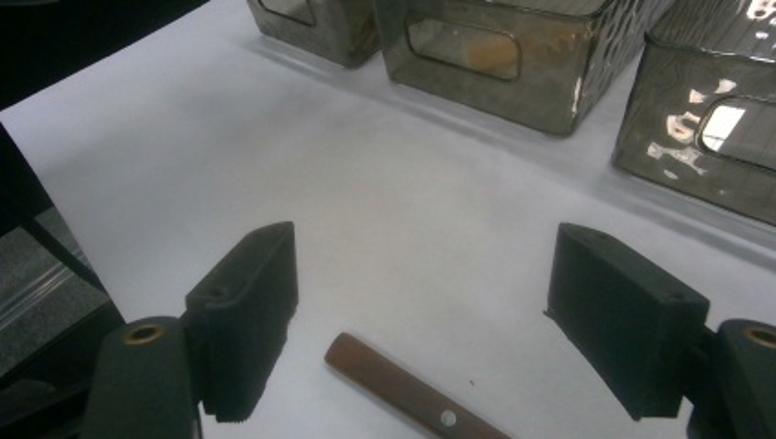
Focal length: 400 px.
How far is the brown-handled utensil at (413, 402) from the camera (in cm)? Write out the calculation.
Real size ≈ 1.4 cm
Edge pixels: (406, 414), (425, 385)
Size in the image = √((425 - 406)² + (414 - 385)²) = 35 px
Depth = focal length · real size / size in the image = 400 · 1.4 / 35 = 16.0 cm
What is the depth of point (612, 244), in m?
0.086
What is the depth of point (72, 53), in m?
0.999
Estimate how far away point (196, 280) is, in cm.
23.2
